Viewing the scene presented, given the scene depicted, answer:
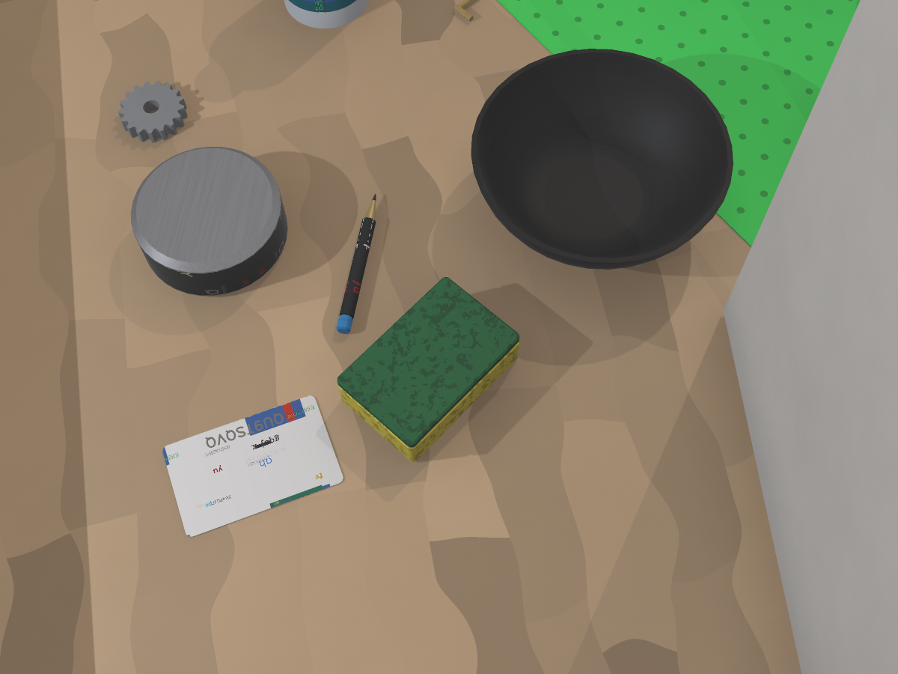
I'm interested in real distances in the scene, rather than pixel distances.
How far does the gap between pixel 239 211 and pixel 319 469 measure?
6.03 inches

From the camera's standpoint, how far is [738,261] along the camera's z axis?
642mm

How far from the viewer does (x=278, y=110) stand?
2.283ft

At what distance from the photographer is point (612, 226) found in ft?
2.129

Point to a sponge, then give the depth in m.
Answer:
[429, 368], 0.583 m

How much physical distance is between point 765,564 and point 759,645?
0.135 feet

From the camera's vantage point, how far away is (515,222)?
2.075ft

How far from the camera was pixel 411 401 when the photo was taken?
0.575m

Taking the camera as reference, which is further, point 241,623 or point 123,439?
point 123,439

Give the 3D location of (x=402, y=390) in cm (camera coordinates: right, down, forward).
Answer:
(-2.4, 2.8, 57.8)

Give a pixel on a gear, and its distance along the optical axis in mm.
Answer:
(156,120), 682 mm

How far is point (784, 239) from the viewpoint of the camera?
51.1 centimetres

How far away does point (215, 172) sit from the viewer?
2.076 ft

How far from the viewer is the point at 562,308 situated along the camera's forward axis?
2.065 feet

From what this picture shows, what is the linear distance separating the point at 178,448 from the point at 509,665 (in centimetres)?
20.9

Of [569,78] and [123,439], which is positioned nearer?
[123,439]

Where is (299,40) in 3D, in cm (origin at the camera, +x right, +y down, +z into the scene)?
(-9.7, -19.3, 72.1)

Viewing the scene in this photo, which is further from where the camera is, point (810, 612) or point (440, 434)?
point (440, 434)

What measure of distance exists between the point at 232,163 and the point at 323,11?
0.461ft
